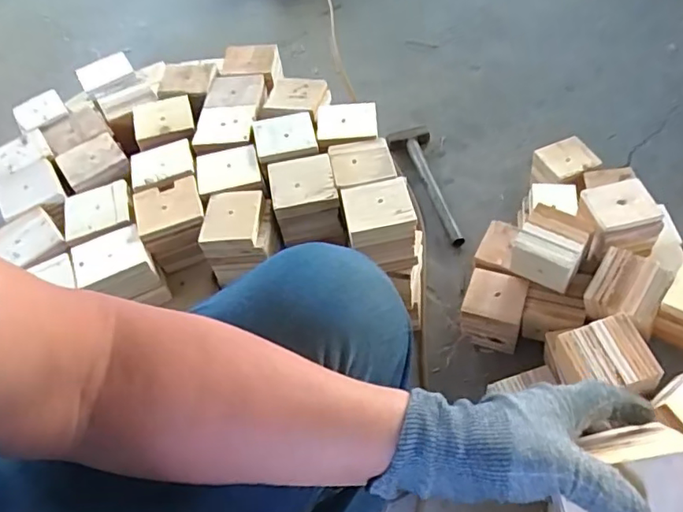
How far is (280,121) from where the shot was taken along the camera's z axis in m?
0.898

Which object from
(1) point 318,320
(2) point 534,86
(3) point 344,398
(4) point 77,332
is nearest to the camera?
(4) point 77,332

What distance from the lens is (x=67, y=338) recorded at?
30.7 cm

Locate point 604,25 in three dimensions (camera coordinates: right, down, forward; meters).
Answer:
(0.686, -0.601, 1.408)

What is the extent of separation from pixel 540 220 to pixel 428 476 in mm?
576

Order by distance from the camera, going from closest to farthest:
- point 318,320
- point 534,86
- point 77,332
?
point 77,332 < point 318,320 < point 534,86

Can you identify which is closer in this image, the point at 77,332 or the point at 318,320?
the point at 77,332

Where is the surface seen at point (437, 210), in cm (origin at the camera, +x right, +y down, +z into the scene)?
(19.1, -9.0, 109.7)

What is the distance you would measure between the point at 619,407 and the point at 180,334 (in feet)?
0.981

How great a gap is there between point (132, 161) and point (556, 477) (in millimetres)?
781

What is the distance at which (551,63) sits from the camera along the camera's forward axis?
53.65 inches

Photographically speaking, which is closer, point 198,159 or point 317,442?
point 317,442

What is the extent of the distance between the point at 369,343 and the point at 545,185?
0.717 m

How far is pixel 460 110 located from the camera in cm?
134.5

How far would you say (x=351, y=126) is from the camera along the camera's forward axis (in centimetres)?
91.1

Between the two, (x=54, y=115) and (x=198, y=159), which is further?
(x=54, y=115)

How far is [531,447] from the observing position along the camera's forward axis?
324 mm

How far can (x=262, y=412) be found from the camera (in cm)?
33.8

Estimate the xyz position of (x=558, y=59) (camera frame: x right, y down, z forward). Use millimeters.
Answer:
(545, -492, 1361)

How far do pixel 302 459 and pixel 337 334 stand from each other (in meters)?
0.090

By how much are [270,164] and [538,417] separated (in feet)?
1.963

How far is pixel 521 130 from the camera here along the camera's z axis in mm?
1290

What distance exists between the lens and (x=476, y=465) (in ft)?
1.087
